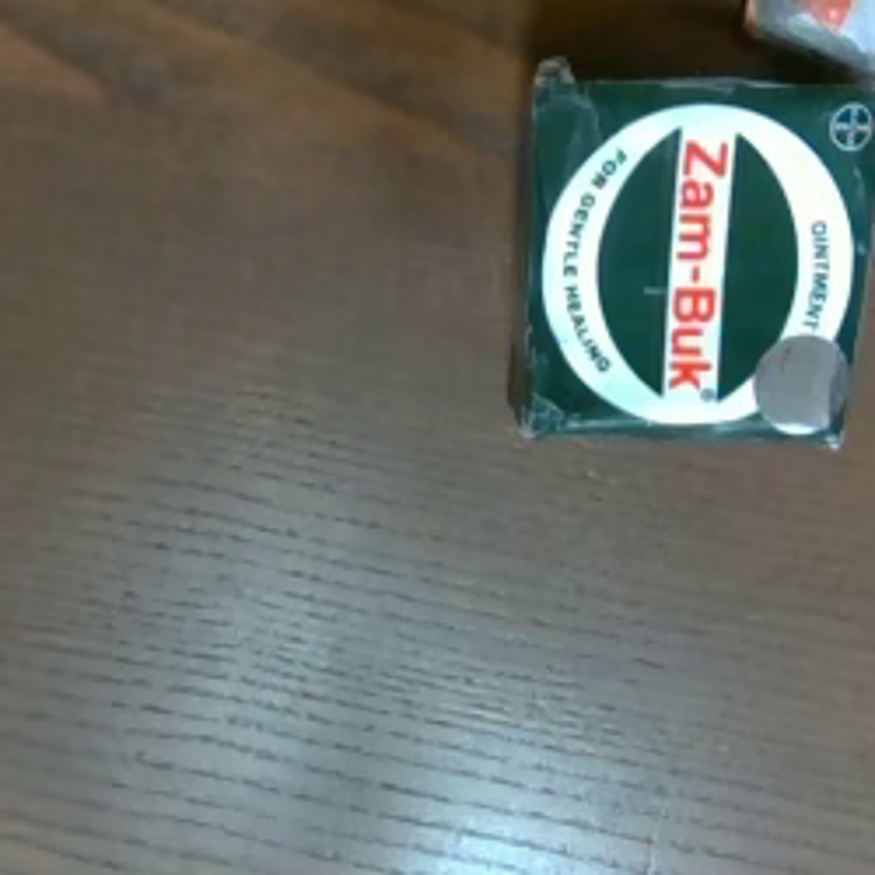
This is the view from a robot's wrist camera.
Planning a pinch grasp on the square dark-green Zam-Buk ointment box: how wide is it in mm?
59 mm

